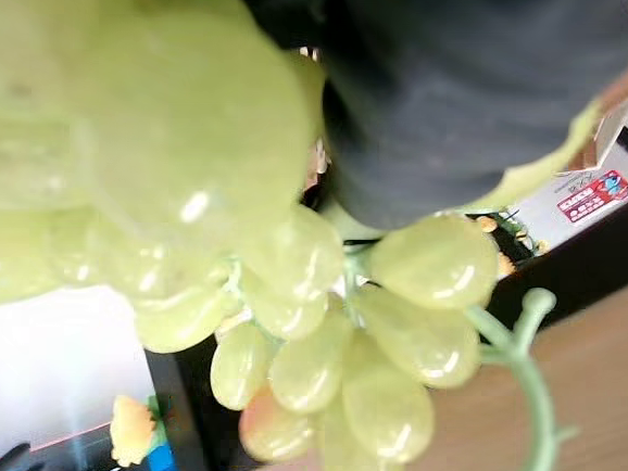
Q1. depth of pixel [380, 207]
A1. About 2.8 in from the camera.

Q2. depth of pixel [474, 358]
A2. About 3.3 in from the camera.

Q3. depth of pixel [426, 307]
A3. About 3.4 in from the camera.

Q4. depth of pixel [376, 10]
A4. About 1.9 in from the camera.

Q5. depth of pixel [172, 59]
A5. About 2.0 in from the camera.

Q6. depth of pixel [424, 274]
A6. About 3.3 in from the camera.

